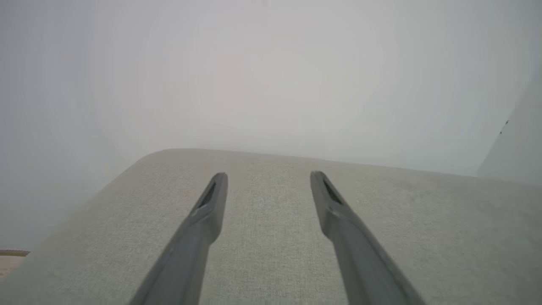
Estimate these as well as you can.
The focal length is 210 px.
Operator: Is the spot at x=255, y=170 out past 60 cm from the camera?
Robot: no
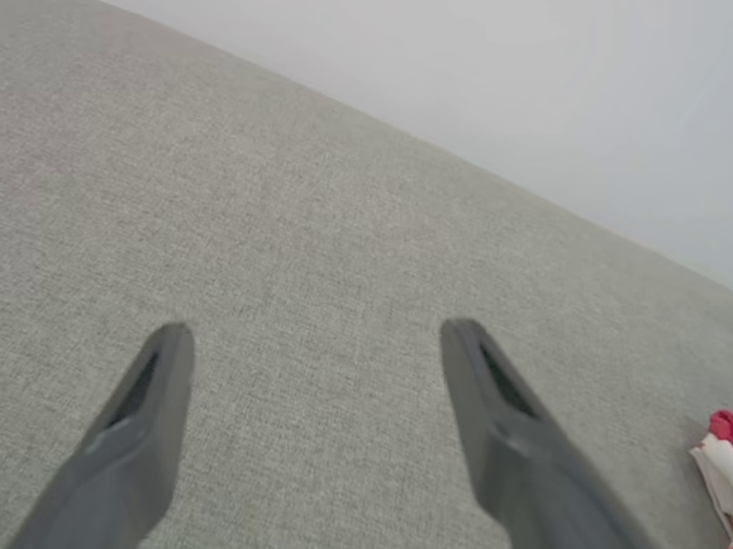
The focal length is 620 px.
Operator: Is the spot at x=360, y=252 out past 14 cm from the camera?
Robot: yes
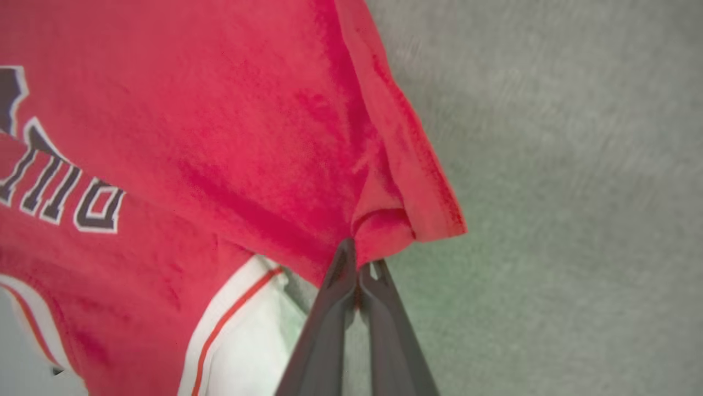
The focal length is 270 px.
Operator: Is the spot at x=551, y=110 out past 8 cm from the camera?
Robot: yes
